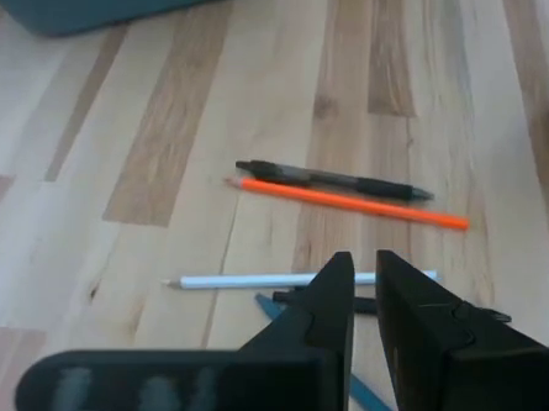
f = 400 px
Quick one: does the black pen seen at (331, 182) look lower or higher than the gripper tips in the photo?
In the photo, the black pen seen at (331, 182) appears higher than the gripper tips.

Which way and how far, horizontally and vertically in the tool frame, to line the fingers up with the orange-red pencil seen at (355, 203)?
Move the gripper 1.0 centimetres to the right and 4.8 centimetres down.

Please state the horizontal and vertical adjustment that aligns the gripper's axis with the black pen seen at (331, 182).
In the gripper frame, pointing the fingers straight at the black pen seen at (331, 182) calls for a shift of 0.7 centimetres to the left and 3.7 centimetres down.

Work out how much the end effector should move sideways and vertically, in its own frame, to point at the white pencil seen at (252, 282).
To center the white pencil seen at (252, 282) on the tool axis, the gripper moves 5.7 centimetres to the left and 8.4 centimetres down.

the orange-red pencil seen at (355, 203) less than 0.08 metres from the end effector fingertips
no

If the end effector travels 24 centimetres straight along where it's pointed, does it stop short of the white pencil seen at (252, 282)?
no

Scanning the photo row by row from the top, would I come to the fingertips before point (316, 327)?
Yes.

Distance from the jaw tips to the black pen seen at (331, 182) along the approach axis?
The black pen seen at (331, 182): 18.1 centimetres.

